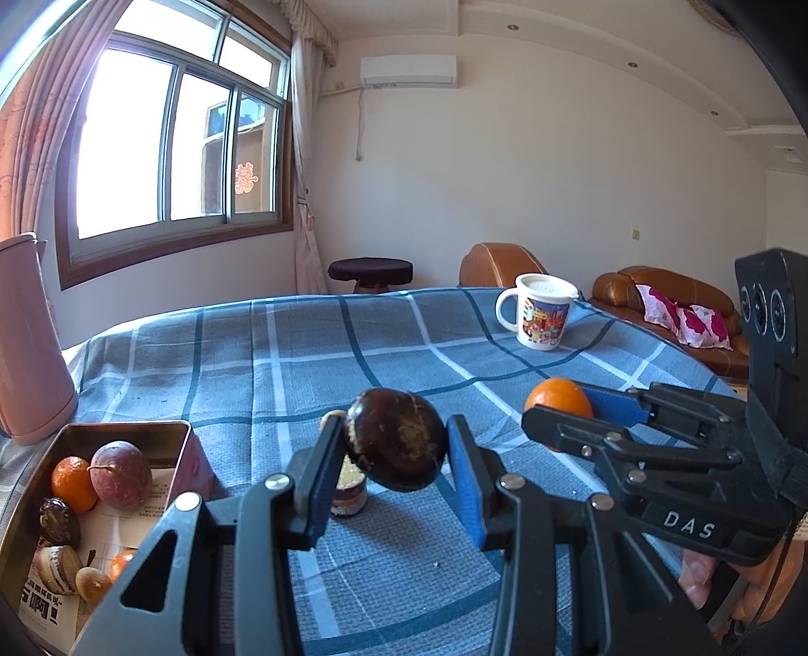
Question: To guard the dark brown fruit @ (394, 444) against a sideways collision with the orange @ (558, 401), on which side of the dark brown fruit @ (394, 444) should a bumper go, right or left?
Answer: right

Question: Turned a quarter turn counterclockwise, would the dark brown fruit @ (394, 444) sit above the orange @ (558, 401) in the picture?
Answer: no

